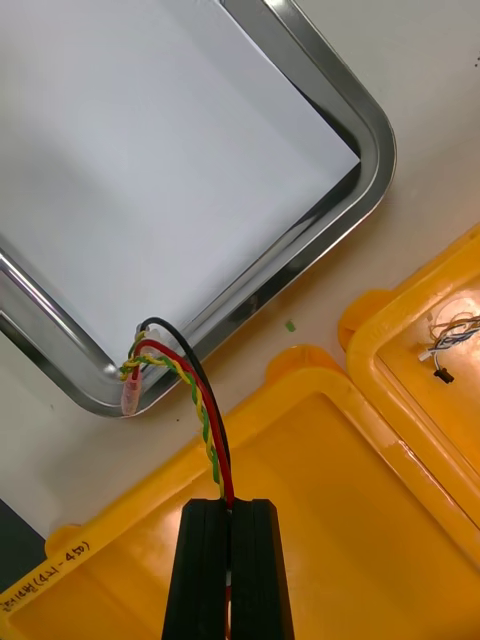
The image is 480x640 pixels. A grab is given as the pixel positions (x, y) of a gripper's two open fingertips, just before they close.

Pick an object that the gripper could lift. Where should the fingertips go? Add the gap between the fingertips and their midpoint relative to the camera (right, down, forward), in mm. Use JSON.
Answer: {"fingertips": [[416, 386], [461, 351]], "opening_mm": 38, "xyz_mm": [144, 34, 272]}

